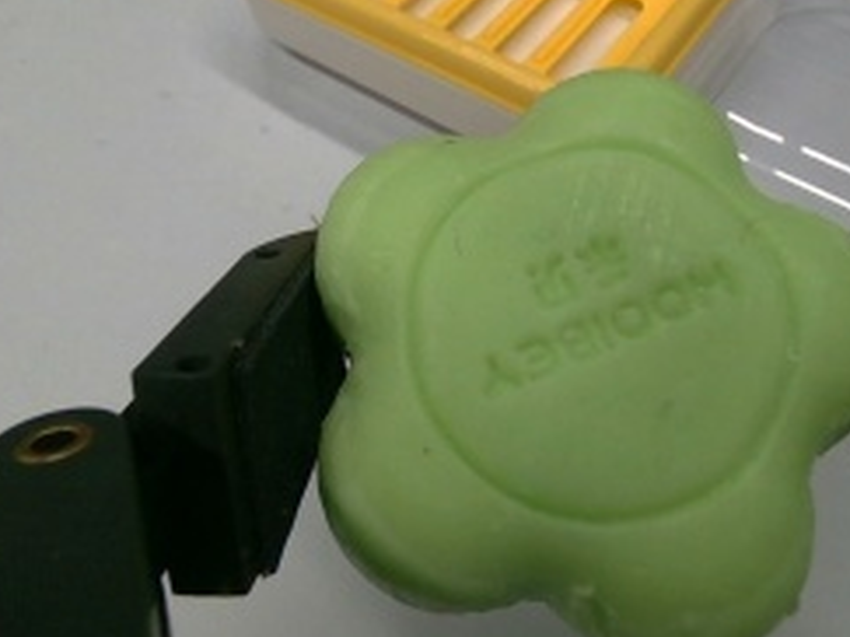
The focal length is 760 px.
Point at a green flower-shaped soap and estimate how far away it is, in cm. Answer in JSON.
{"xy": [617, 327], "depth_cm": 6.9}
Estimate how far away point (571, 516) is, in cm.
6.7
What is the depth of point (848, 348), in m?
0.073
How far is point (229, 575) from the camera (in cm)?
6.9
